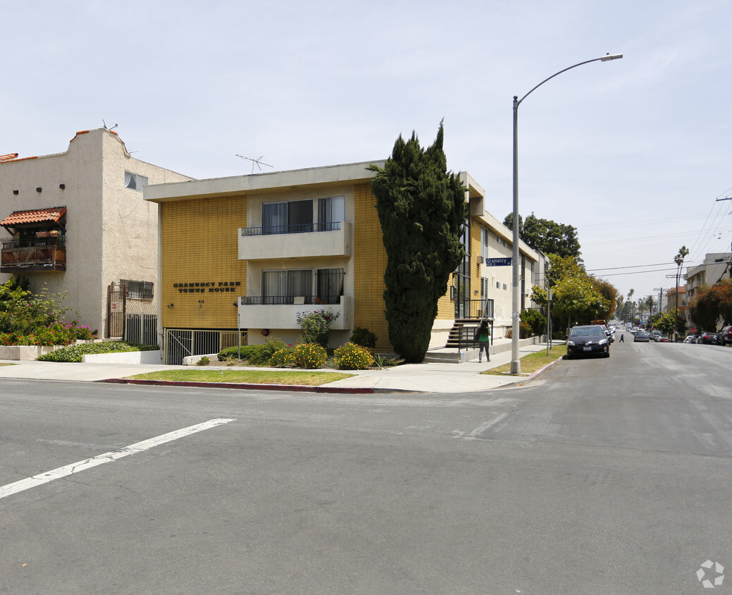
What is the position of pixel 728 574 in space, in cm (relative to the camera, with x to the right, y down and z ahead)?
(246, 188, 392)

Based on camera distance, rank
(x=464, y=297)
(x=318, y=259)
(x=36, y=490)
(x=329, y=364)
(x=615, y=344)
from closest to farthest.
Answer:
(x=36, y=490)
(x=329, y=364)
(x=318, y=259)
(x=464, y=297)
(x=615, y=344)

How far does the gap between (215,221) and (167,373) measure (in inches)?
385

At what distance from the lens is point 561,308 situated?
123 ft

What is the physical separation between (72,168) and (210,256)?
9253 millimetres

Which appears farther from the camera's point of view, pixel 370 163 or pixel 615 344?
pixel 615 344

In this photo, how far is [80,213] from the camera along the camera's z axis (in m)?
28.3

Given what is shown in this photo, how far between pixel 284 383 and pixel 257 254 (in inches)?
390

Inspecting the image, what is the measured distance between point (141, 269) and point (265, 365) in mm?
12640

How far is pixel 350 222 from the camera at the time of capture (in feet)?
76.9

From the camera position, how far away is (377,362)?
20156 millimetres

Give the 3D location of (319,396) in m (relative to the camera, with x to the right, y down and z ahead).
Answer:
(-1.08, 2.30, 13.39)

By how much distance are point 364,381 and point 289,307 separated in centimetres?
854

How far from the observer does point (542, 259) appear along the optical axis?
56.8 m

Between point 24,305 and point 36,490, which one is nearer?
point 36,490

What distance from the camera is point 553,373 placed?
62.1ft

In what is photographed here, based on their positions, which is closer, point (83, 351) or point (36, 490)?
point (36, 490)

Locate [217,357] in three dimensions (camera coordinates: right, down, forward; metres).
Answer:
(-5.97, 2.39, 23.17)

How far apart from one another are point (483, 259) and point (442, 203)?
12009 millimetres

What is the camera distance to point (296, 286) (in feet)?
80.6

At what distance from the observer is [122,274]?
2892 cm

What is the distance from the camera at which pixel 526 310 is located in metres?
41.3

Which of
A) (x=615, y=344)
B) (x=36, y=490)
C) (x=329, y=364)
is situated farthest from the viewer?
(x=615, y=344)
